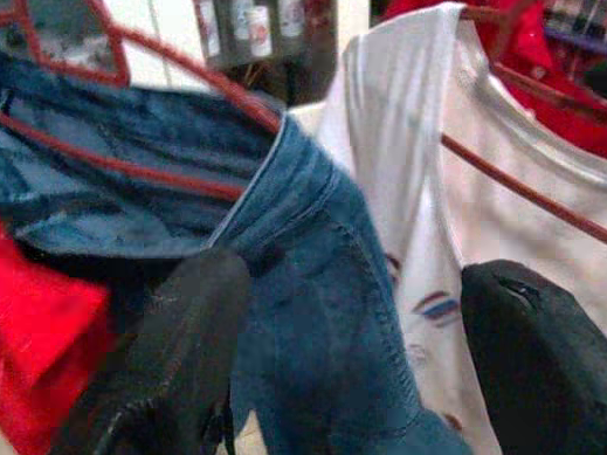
Prompt: Camera distance of pixel (536, 169)? Report lengths in m. Tell me briefly.
Response: Approximately 0.333 metres.

Prompt: How far away does pixel (543, 69) sit from the point where this was shot? Report lengths in m. Tell me briefly.
Response: Roughly 0.373 metres from the viewpoint.

Prompt: How much is the distance from pixel (408, 124) to pixel (421, 119)? Report lengths in m. Answer in a sentence.
Response: My estimate is 0.013 metres.

Prompt: how far away is pixel (518, 385) from pixel (536, 169)
Report lengths in m. Tell me briefly.
Response: Somewhere around 0.295 metres.

